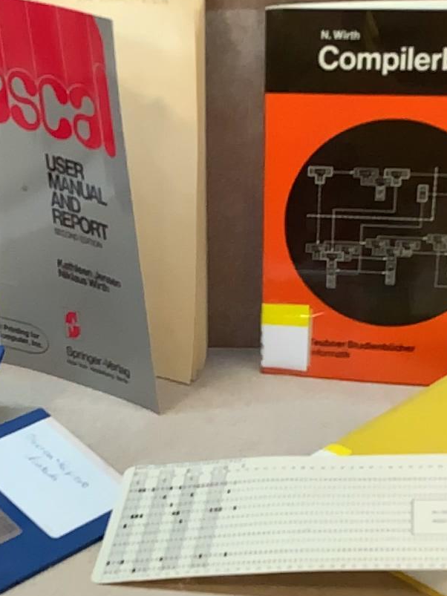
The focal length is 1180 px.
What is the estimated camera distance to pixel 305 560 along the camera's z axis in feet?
1.65

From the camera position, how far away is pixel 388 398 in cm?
66

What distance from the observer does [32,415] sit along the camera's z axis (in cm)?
62

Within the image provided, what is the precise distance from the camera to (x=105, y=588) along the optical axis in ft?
1.65

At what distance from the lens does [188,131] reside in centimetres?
66

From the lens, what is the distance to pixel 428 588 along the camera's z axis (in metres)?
0.49

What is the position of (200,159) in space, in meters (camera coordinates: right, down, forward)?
(-0.01, -0.08, 0.68)

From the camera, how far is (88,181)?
62 centimetres

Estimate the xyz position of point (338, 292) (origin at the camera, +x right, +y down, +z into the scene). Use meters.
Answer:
(0.06, 0.00, 0.67)

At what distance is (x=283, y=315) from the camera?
68 cm

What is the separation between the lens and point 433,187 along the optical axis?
643mm
